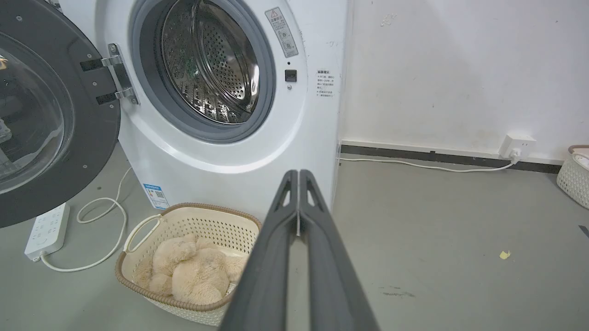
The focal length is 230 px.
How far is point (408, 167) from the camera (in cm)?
99.8
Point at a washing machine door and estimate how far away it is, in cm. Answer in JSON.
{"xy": [42, 119], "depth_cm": 42.8}
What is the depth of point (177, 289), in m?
0.493
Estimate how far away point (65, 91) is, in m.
0.443
